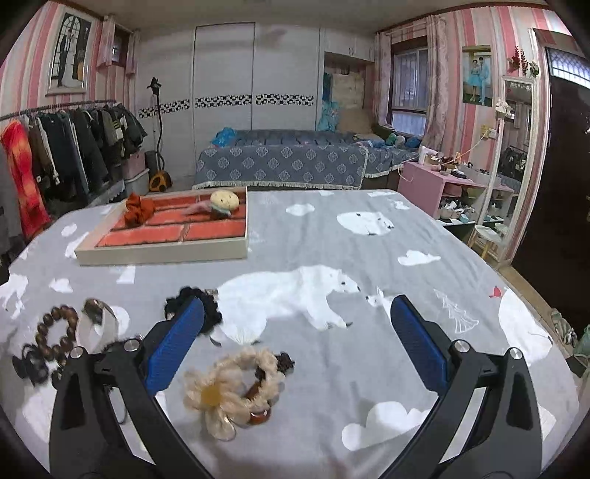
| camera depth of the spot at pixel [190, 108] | 2.89 m |
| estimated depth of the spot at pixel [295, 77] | 2.96 m |
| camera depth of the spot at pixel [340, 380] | 0.17 m |
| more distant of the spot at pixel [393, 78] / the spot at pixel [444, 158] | the spot at pixel [393, 78] |
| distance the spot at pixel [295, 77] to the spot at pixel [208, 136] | 1.68 m |
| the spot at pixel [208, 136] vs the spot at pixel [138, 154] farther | the spot at pixel [208, 136] |
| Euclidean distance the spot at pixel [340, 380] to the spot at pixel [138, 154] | 3.32 m |
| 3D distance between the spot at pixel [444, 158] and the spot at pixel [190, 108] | 3.49 m |
